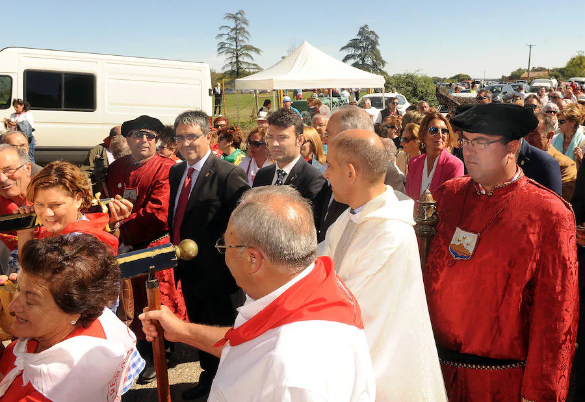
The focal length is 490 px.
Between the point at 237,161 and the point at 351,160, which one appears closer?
the point at 351,160

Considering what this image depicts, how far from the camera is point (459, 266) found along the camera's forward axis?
7.87 feet

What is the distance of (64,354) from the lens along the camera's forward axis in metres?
1.79

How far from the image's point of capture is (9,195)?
11.8 feet

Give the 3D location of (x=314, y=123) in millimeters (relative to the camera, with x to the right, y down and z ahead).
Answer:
(328, -1175, 7426)

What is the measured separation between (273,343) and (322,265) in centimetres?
35

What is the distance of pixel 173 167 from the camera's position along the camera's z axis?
4.23m

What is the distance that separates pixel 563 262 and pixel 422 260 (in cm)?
66

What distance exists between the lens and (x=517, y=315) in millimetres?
2252

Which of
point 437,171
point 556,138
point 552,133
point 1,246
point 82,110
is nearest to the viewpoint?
point 1,246

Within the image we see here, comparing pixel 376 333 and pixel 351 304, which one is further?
pixel 376 333

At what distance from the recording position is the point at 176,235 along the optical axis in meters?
3.97

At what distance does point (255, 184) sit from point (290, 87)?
34.1ft

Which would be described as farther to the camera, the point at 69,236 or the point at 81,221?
the point at 81,221

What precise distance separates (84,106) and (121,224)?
847 centimetres

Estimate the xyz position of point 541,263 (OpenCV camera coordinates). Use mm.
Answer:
(1099, 276, 2178)

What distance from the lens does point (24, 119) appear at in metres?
10.3

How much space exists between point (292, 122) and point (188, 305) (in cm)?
178

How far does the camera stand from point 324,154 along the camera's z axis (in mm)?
5809

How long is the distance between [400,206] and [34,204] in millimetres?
2025

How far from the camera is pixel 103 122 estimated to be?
11.5m

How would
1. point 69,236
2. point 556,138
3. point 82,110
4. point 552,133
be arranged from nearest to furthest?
point 69,236 → point 552,133 → point 556,138 → point 82,110

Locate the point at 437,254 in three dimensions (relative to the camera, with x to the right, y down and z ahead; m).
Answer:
(0.74, 0.27, 2.52)
